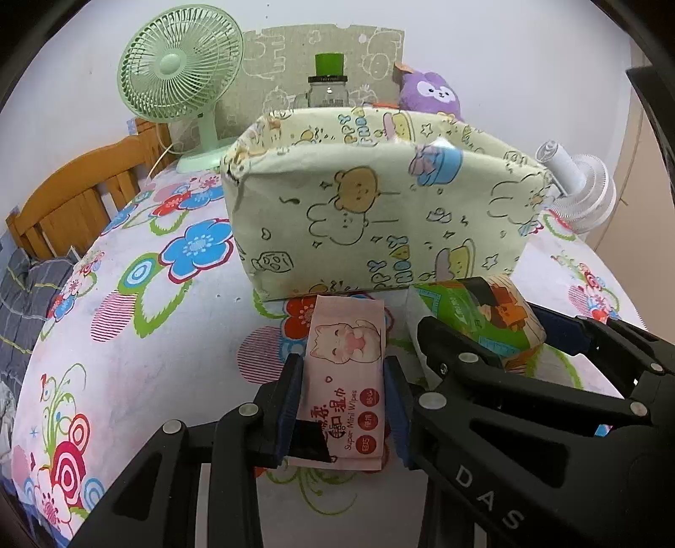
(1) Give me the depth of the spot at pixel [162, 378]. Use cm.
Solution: 12.7
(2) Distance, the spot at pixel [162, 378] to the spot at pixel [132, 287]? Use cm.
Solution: 11.2
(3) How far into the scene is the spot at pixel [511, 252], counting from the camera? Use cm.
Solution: 15.8
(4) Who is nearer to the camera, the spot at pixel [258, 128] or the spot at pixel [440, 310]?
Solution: spot at pixel [440, 310]
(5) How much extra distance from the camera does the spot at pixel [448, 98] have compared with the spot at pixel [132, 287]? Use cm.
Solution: 21.2
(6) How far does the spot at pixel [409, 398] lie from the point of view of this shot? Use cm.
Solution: 7.7
